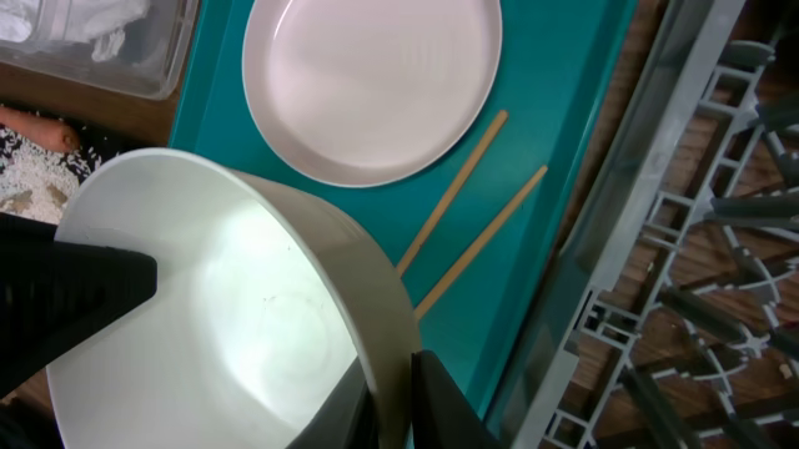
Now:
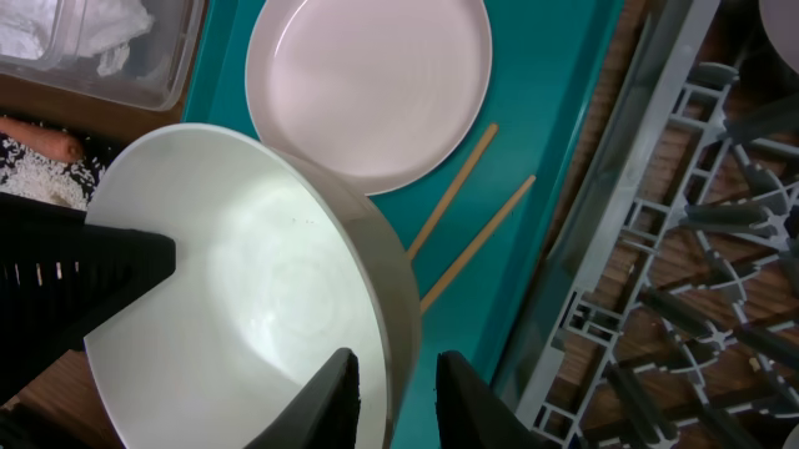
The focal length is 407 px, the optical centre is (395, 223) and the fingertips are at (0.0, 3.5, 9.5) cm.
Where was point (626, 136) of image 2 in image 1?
[648, 123]
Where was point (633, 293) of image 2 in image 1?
[652, 293]
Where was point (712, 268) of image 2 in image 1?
[740, 267]
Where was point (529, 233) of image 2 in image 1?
[540, 229]
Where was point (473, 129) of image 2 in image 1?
[481, 117]
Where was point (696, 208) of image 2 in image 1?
[723, 201]
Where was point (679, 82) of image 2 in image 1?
[709, 66]
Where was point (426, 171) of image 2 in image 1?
[430, 160]
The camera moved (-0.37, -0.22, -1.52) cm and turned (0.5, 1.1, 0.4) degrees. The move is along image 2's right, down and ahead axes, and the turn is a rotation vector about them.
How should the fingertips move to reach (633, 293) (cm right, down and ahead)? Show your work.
Match in image 1: (652, 293)
Lens distortion: small
Without the rotation = (652, 293) rotated by (-0.5, -1.1, -0.4) degrees = (642, 294)
Disparity in x = 642 − 633 = 9 px, too small to triangulate
Depth by eye ≈ 24.3 cm
Right of the camera ≈ 14.4 cm
Down from the camera ≈ 4.3 cm
From the fingertips = (right, down, depth) − fingertips = (14.4, 4.3, 24.3) − (0.0, 3.5, 9.5) = (14.4, 0.8, 14.8) cm
If I closed now, would that point be between the fingertips? no
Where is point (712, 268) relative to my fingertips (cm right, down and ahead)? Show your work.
Match in image 1: (740, 267)
Lens distortion: small
Without the rotation = (740, 267) rotated by (-0.5, -1.1, -0.4) degrees = (727, 268)
Disparity in x = 727 − 712 = 15 px
Pixels from centre = 727 − 395 = 332 px
Depth = (focal length × move right − pixels from centre × move ahead) / disparity = (407 × (-0.37) − 332 × (-1.52)) / 15 = (-150.59 − (-504.64)) / 15 = 354.05 / 15 = 23.6 cm
Right of the camera ≈ 18.6 cm
Down from the camera ≈ 2.7 cm
From the fingertips = (right, down, depth) − fingertips = (18.6, 2.7, 23.6) − (0.0, 3.5, 9.5) = (18.6, -0.8, 14.1) cm
If I closed now, would that point be between the fingertips? no
